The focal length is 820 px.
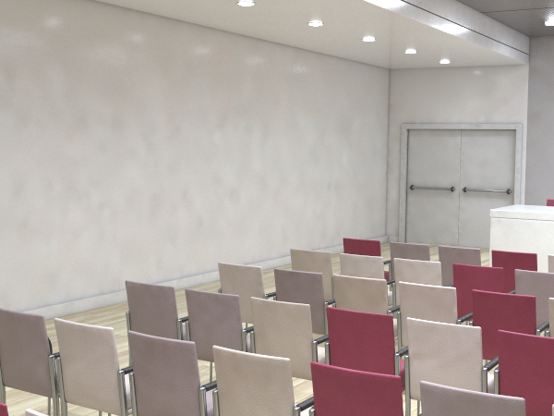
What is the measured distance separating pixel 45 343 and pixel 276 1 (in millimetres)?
5389

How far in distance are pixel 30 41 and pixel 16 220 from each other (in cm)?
187

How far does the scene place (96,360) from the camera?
4.56m

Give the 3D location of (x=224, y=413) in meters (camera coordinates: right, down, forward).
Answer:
(-0.27, 1.04, 4.18)

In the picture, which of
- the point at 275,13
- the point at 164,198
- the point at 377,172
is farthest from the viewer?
the point at 377,172

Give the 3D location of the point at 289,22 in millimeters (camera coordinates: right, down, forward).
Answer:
(161, -2397, 10534)

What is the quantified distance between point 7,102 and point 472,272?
482 cm

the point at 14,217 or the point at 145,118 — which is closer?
the point at 14,217

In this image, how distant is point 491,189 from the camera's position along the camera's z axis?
51.7 ft

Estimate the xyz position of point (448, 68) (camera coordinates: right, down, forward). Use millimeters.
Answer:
(3338, -2711, 15962)

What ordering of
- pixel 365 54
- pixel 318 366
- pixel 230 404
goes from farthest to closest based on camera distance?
pixel 365 54, pixel 230 404, pixel 318 366

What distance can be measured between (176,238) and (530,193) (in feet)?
24.8

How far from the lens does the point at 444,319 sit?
241 inches

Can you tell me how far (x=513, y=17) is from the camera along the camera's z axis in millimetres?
12889

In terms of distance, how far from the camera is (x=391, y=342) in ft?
16.5

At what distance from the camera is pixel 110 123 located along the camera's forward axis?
9.52m

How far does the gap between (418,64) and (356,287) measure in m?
9.84

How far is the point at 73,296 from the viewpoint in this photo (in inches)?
361

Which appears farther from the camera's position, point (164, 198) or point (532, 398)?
point (164, 198)

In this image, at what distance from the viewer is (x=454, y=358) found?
4.80 m

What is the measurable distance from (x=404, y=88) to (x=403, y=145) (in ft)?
3.77

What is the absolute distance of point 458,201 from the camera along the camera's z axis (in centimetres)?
1608

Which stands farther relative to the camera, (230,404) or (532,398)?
(532,398)
